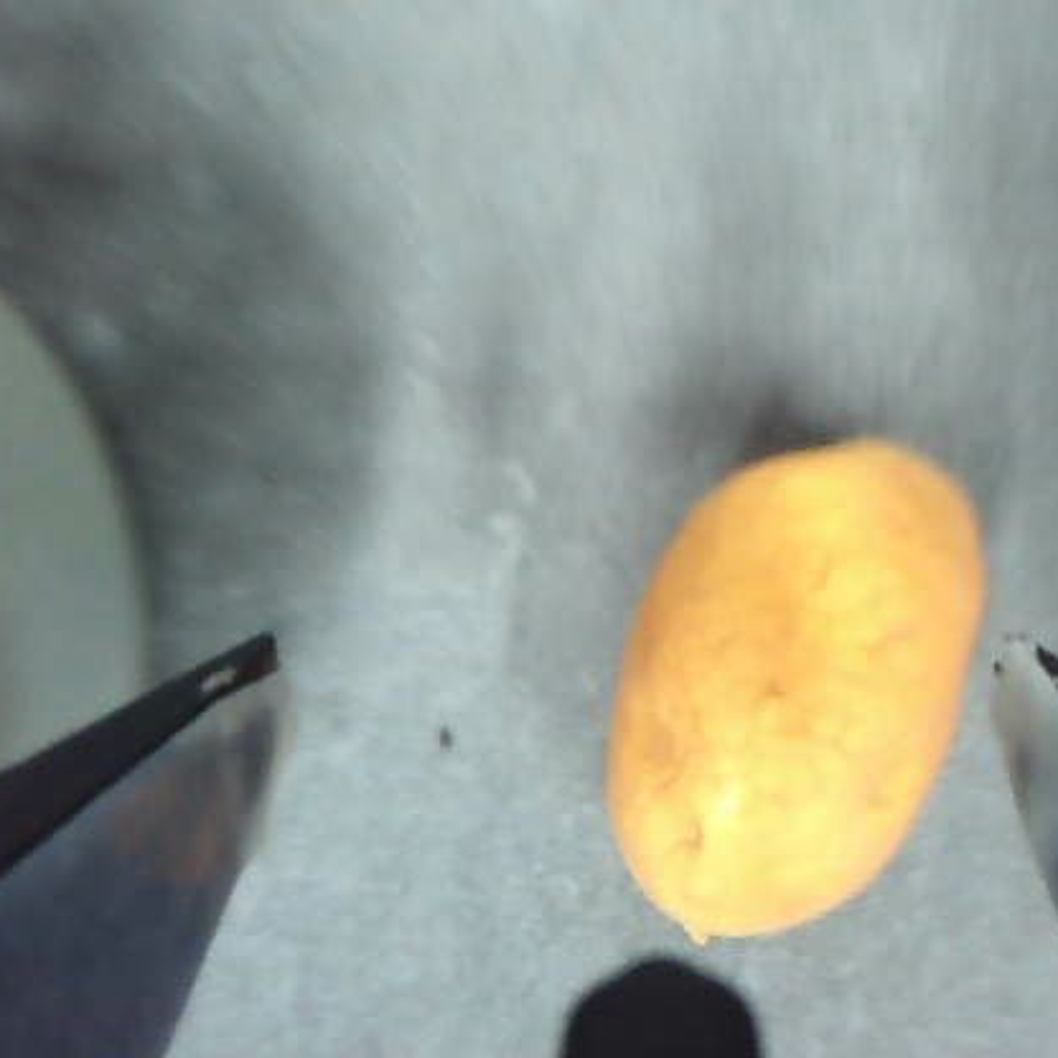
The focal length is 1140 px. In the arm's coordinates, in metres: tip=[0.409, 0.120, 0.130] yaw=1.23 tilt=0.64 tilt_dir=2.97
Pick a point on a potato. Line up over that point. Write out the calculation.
Potato: at (799, 680)
Spot straight below the gripper: (680, 689)
Offset right in the image: about 0.020 m
Offset up in the image: about 0.002 m
Image right, in the arm's axes = (cos(yaw), sin(yaw)) = (cos(1.23), sin(1.23)) = (0.334, 0.942)
Image up, in the arm's axes = (-sin(yaw), cos(yaw)) = (-0.942, 0.334)
Move = offset right * image right + offset up * image up = 0.020 * (0.334, 0.942) + 0.002 * (-0.942, 0.334) = (0.005, 0.020) m
Goal = tip + move = (0.409, 0.120) + (0.005, 0.020) = (0.414, 0.140) m
Distance to move = sqrt(0.005^2 + 0.020^2) = 0.021 m
Lined up already (within 0.02 m)? 0.021 >= 0.02, so no
